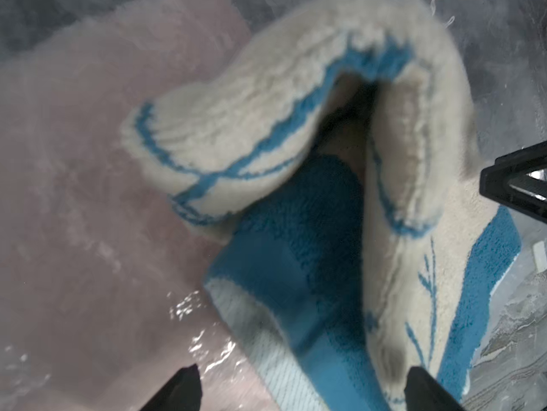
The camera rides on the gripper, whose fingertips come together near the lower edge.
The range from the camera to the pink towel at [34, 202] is 114 mm.
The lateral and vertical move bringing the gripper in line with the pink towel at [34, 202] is 108 mm left and 44 mm up.
